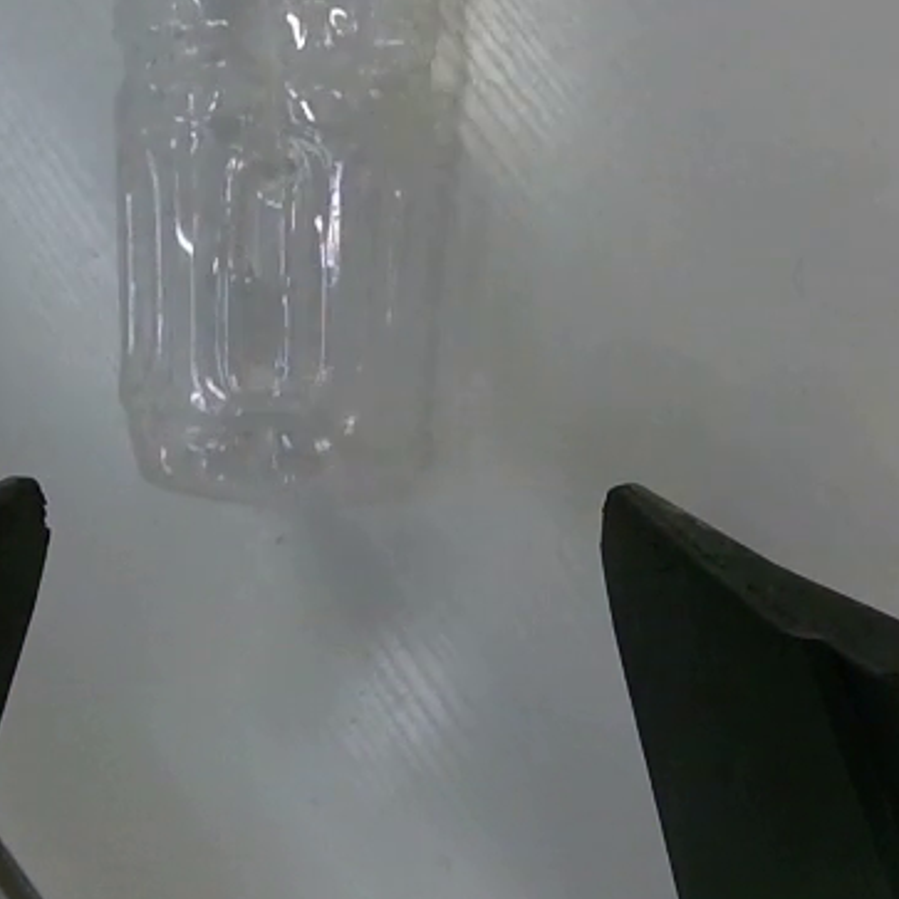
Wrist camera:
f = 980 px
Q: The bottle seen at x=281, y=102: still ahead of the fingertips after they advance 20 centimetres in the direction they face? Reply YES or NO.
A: NO
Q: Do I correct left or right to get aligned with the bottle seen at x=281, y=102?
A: left
